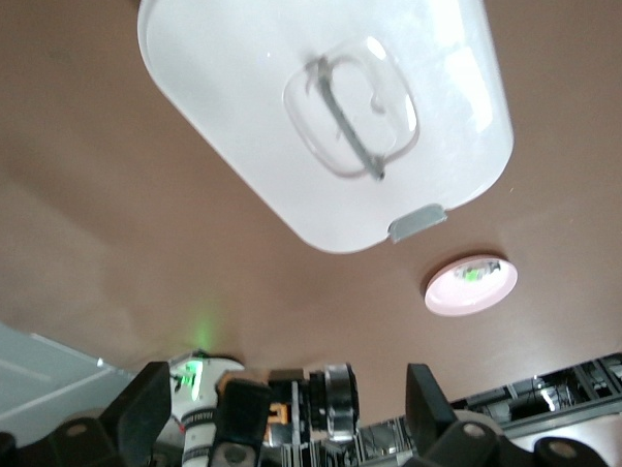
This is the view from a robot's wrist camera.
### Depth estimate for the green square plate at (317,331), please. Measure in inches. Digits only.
not in the image

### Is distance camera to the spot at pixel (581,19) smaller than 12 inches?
no

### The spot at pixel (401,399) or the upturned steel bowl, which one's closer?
no upturned steel bowl visible

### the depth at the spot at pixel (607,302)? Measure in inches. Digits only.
36.7

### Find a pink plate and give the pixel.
(470,285)

